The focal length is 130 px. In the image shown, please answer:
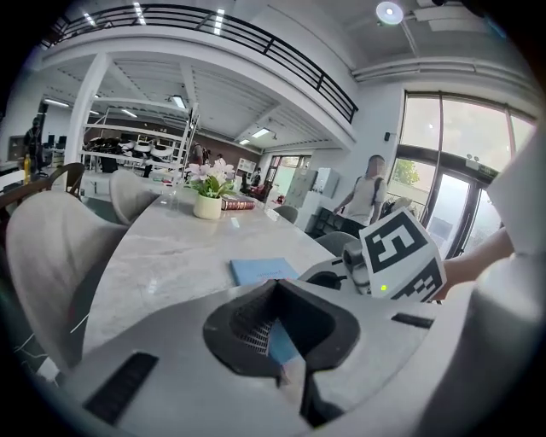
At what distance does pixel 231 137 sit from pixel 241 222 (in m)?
5.803

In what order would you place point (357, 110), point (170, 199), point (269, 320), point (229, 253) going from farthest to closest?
point (357, 110) > point (170, 199) > point (229, 253) > point (269, 320)

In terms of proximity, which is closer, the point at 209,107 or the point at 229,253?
the point at 229,253

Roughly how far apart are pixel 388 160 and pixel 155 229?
11.080 ft

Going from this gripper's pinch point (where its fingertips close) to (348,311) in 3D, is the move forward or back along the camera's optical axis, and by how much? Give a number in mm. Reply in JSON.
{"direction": "back", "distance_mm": 60}

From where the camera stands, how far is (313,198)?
310.1 centimetres

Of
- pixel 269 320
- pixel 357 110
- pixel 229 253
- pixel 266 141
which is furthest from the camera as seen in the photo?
pixel 266 141

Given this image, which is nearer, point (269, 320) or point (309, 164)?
point (269, 320)

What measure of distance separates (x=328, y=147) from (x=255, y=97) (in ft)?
7.601

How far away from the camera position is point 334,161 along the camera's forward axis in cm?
319.9

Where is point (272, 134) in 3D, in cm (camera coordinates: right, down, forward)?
(-5.7, -260.2, 367.8)

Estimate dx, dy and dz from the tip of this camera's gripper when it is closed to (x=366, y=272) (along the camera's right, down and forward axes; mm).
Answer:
(89, 6, 3)

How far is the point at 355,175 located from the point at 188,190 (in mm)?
3216

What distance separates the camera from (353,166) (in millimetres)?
2710

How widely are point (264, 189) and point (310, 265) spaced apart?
4941mm

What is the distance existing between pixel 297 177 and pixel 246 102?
245.5 centimetres

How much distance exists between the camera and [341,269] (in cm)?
15.0

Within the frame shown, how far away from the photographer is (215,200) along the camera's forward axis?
43.9cm

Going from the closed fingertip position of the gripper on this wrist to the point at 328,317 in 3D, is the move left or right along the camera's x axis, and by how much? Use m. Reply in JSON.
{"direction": "right", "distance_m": 0.019}

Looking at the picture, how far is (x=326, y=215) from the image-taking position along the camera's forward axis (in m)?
2.961

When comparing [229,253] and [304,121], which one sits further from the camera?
[304,121]

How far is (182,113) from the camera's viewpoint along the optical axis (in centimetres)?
140.7

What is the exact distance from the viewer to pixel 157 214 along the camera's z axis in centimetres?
32.5

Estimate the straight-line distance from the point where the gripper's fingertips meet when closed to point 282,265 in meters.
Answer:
0.220

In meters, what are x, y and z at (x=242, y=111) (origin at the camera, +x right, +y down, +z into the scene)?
(-0.896, -2.981, 2.999)

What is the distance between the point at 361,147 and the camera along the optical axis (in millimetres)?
2541

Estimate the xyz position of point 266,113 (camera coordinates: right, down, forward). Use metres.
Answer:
(-0.191, -2.545, 2.665)
